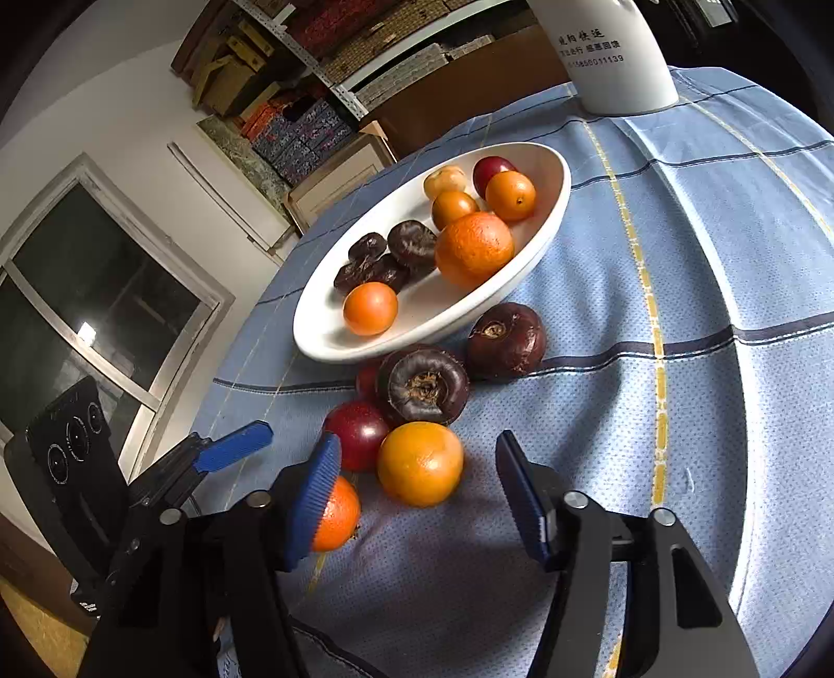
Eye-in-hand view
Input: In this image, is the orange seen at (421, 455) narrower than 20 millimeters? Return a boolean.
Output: false
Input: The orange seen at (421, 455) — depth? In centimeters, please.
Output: 11.9 centimeters
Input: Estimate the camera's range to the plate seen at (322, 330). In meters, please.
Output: 0.259 meters
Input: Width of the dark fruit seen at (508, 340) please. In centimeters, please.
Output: 3.8 centimeters
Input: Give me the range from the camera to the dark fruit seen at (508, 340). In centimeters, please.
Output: 14.2 centimeters
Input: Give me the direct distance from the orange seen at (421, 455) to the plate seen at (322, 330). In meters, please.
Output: 0.172 meters
